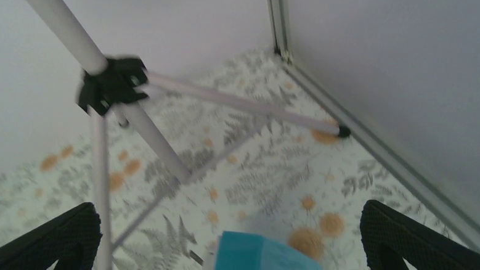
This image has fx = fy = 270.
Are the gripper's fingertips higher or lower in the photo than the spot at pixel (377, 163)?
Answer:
Lower
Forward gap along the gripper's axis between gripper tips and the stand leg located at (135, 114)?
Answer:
6.2 in
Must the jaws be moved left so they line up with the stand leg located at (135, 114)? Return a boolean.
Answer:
True
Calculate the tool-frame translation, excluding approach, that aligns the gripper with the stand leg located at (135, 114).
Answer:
Left 3.7 in; down 1.1 in
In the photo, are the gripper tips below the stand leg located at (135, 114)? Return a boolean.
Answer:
True
